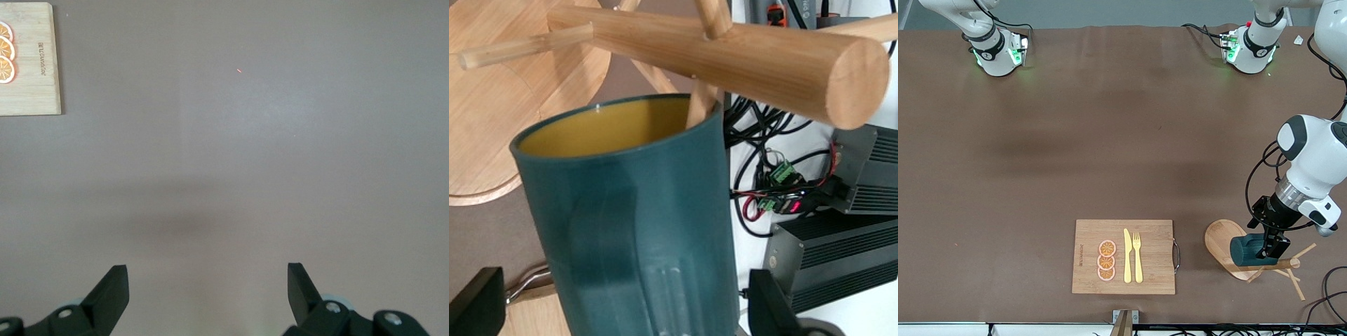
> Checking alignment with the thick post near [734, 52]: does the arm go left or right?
Right.
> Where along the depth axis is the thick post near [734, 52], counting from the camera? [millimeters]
131 millimetres.
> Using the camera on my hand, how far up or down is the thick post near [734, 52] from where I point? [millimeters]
Up by 91 millimetres.
